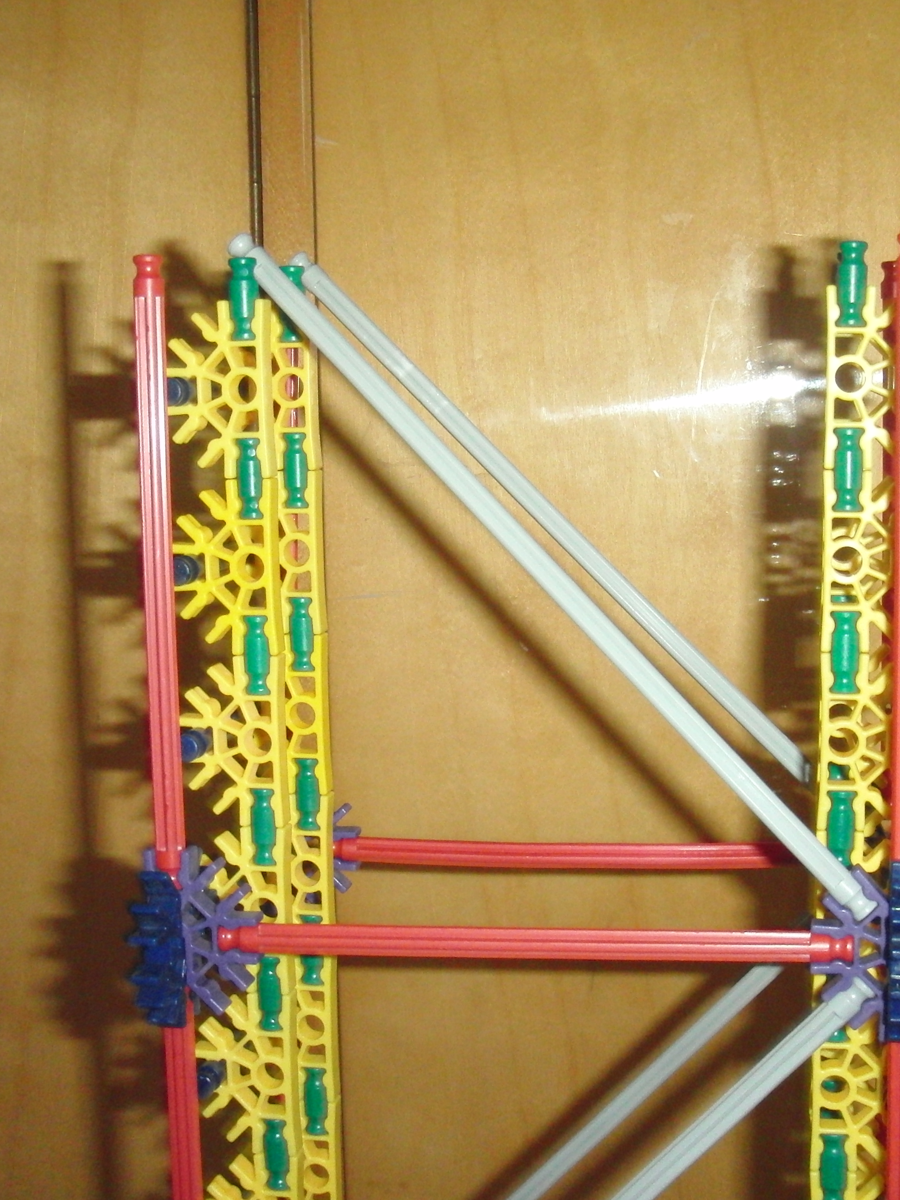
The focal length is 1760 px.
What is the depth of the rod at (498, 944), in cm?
35.4
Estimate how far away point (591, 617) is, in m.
0.357
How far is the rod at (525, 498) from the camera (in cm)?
40.7
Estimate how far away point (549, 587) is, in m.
0.357
